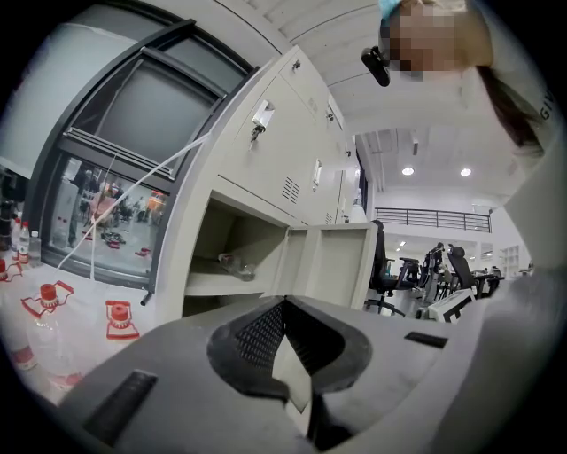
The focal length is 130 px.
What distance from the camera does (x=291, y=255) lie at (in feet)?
1.267

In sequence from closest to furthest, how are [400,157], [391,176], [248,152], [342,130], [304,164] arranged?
[248,152], [304,164], [342,130], [400,157], [391,176]

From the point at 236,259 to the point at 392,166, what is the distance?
650.8 centimetres

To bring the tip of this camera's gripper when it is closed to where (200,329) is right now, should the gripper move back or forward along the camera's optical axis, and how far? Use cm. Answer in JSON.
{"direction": "back", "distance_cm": 5.6}

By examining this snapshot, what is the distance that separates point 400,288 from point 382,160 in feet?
17.174

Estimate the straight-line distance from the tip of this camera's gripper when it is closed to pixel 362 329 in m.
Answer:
0.066

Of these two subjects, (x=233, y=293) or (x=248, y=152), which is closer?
(x=248, y=152)

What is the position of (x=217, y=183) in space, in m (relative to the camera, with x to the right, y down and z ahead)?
(-0.125, -0.083, 0.230)

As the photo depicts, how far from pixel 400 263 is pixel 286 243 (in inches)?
221.19

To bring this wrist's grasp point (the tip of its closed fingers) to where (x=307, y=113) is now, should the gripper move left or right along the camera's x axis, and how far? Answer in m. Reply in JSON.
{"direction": "right", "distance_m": 0.088}

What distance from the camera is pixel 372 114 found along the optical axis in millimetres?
1261

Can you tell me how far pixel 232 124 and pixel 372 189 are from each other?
21.475 feet

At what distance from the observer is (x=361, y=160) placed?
14.556 feet

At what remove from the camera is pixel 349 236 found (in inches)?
11.36

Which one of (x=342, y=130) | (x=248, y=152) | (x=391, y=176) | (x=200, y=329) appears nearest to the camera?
(x=200, y=329)

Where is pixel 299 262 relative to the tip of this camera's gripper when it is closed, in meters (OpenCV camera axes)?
(0.035, 0.043, 0.252)

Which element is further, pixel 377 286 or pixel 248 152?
pixel 377 286

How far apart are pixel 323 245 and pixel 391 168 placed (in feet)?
21.302

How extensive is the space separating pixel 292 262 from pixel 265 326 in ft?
0.989

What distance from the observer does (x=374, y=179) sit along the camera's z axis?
503.0 cm

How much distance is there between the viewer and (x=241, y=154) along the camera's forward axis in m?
0.258

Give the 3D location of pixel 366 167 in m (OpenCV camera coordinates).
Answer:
(3.334, -2.433, 4.614)

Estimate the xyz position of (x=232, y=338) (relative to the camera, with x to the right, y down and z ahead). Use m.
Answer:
(-0.025, 0.055, 0.053)

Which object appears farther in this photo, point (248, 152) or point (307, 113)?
point (307, 113)

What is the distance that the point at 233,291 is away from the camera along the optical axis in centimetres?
31.5

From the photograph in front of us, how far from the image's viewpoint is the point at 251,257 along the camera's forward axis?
1.633ft

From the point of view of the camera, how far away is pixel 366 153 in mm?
4044
